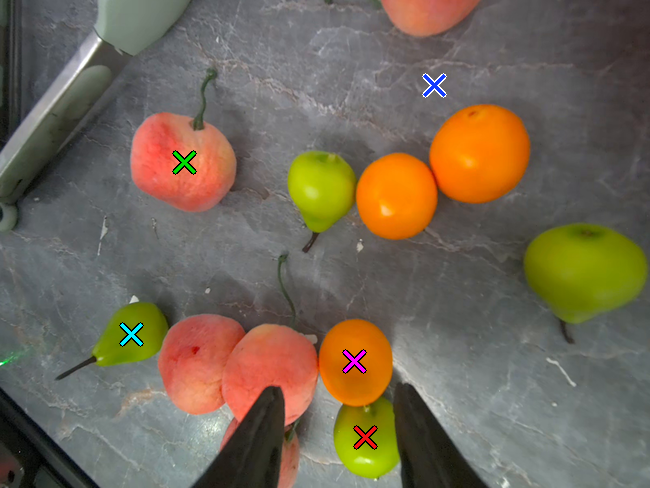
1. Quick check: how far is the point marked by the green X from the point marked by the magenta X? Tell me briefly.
Roughly 10.4cm.
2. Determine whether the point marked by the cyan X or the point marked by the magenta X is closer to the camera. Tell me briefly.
Looks like the point marked by the magenta X.
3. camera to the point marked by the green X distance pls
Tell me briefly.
11.6cm from the camera.
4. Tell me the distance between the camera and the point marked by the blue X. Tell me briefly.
11.7cm from the camera.
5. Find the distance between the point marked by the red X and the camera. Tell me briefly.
Maybe 11.4cm.
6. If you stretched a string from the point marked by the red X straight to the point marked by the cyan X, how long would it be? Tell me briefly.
12.9cm or so.
